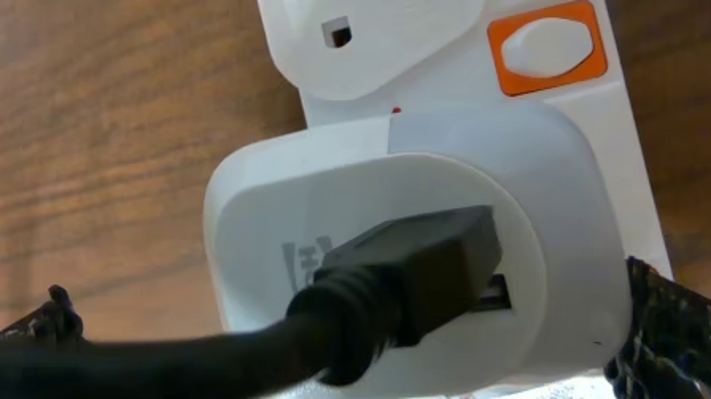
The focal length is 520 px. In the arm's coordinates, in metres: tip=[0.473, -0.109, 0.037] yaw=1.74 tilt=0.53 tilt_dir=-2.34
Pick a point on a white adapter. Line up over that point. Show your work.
White adapter: pixel (328, 196)
Spot straight below the gripper: (381, 269)
Error right in the picture: about 0.006 m, ignoring height (the point only appears left of the landing spot because of the viewpoint)
Error up in the picture: about 0.026 m
Picture right, in the arm's axes = (cos(yaw), sin(yaw)) = (cos(1.74), sin(1.74)) = (-0.168, 0.986)
Picture up, in the arm's axes = (-sin(yaw), cos(yaw)) = (-0.986, -0.168)
Move = error right * picture right + error up * picture up = 0.006 * (-0.168, 0.986) + 0.026 * (-0.986, -0.168) = (-0.027, 0.002) m
Target = tip + move = (0.473, -0.109) + (-0.027, 0.002) = (0.446, -0.107) m
Distance to move = sqrt((-0.027)^2 + 0.002^2) = 0.027 m
Lined up before the move (within 0.02 m)? 0.027 >= 0.02, so no
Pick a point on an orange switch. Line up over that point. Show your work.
Orange switch: pixel (546, 46)
Spot straight below the gripper: (381, 269)
Error right in the picture: about 0.039 m
Error up in the picture: about 0.053 m
Picture right, in the arm's axes = (cos(yaw), sin(yaw)) = (cos(1.74), sin(1.74)) = (-0.168, 0.986)
Picture up, in the arm's axes = (-sin(yaw), cos(yaw)) = (-0.986, -0.168)
Move = error right * picture right + error up * picture up = 0.039 * (-0.168, 0.986) + 0.053 * (-0.986, -0.168) = (-0.059, 0.030) m
Target = tip + move = (0.473, -0.109) + (-0.059, 0.030) = (0.414, -0.079) m
Distance to move = sqrt((-0.059)^2 + 0.030^2) = 0.066 m
Lined up before the move (within 0.02 m)? 0.066 >= 0.02, so no
